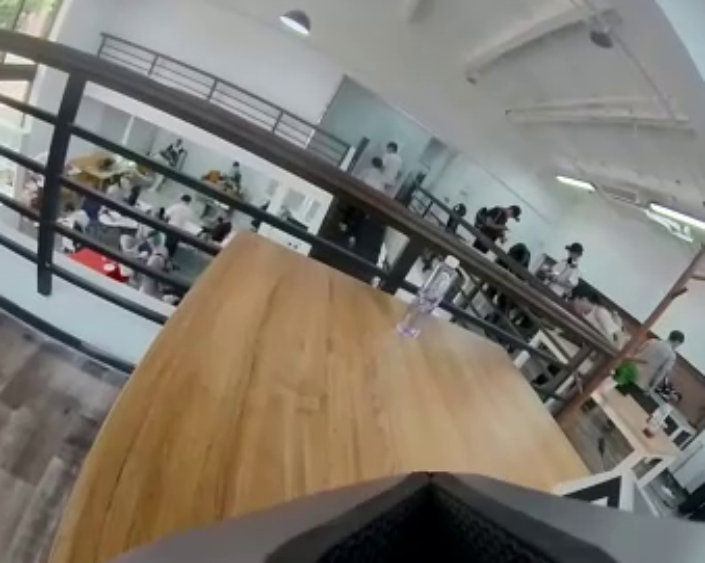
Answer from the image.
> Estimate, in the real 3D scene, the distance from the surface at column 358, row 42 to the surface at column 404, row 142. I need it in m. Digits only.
2.04
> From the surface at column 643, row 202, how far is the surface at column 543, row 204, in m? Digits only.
2.88
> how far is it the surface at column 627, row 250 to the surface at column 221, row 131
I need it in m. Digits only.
5.74
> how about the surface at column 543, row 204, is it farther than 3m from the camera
Yep
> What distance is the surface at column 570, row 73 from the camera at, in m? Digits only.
3.15
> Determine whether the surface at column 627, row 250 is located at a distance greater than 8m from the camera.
Nope
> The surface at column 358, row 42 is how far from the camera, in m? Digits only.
5.10
